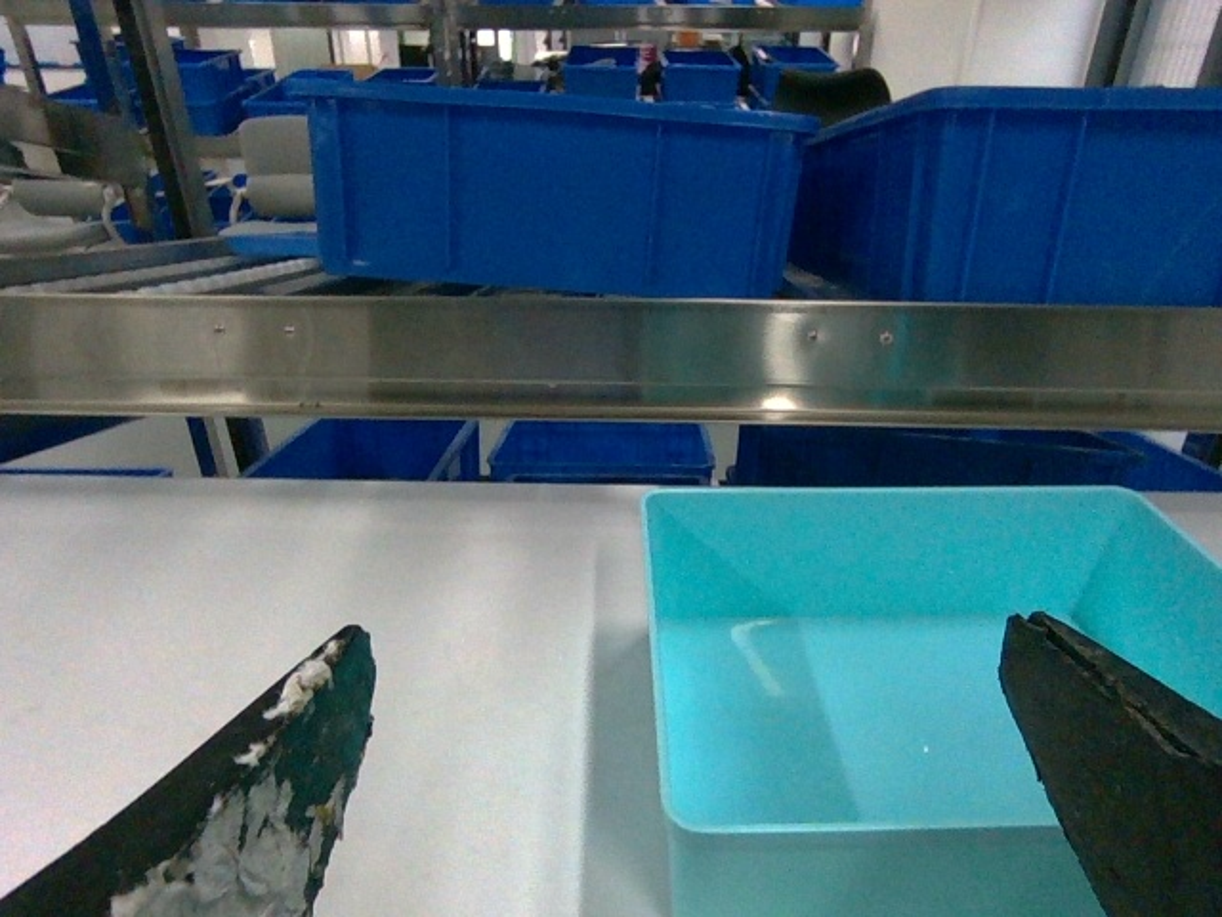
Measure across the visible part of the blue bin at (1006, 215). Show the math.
Physical size ≈ 15.1 cm
Endpoints: (1006, 88), (1006, 300)
Apparent size = 300 - 88 = 212 px
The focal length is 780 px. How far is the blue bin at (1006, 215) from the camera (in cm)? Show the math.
Depth = focal length × physical size / apparent size = 780 × 15.1 / 212 = 55.6 cm
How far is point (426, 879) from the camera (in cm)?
35.6
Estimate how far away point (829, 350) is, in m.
0.59
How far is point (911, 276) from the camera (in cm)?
61.2
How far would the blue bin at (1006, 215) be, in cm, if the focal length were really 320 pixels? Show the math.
Depth = focal length × physical size / apparent size = 320 × 15.1 / 212 = 22.8 cm
